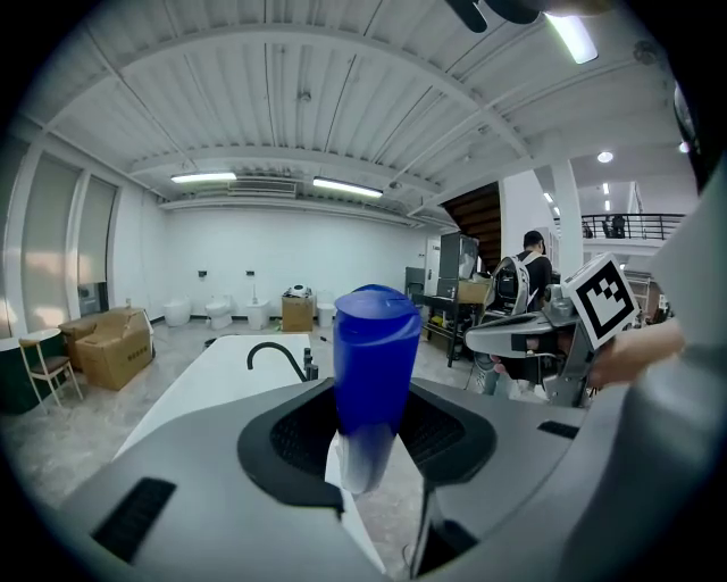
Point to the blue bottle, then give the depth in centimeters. [372, 367], 6 cm
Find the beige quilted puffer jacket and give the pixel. No beige quilted puffer jacket in this image
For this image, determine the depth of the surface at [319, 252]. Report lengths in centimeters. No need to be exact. 376 cm
